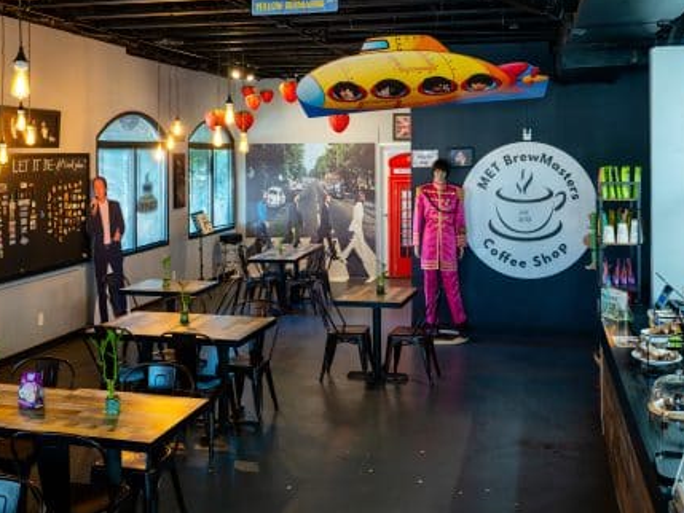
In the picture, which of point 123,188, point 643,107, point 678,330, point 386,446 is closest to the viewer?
point 678,330

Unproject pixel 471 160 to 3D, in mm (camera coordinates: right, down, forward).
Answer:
(1530, -1143, 9921)

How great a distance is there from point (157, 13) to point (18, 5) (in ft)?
4.36

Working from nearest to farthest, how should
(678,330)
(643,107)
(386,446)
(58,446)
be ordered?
(58,446)
(678,330)
(386,446)
(643,107)

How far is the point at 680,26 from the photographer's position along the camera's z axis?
273 inches

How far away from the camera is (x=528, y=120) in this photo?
9.71 m

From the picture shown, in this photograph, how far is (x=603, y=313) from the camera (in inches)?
226

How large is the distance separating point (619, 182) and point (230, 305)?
595 cm

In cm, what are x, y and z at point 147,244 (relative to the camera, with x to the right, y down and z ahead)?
(-276, -17, 1205)

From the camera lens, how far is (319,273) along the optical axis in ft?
39.2

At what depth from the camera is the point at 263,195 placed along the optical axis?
1512 centimetres

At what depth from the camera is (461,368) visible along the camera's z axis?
8323 mm

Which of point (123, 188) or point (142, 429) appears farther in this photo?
point (123, 188)

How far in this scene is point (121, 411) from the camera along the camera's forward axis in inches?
171

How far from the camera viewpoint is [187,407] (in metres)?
4.42

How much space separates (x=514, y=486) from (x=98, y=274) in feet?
21.1

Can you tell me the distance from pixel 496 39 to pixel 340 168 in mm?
5592

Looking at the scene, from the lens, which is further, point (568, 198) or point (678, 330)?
point (568, 198)

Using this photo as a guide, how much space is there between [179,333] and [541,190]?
207 inches

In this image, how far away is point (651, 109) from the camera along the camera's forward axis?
6853 mm

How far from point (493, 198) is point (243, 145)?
3.72 meters

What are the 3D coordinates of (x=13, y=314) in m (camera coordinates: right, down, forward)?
(-3.41, 0.61, 8.85)

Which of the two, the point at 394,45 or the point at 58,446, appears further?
the point at 394,45
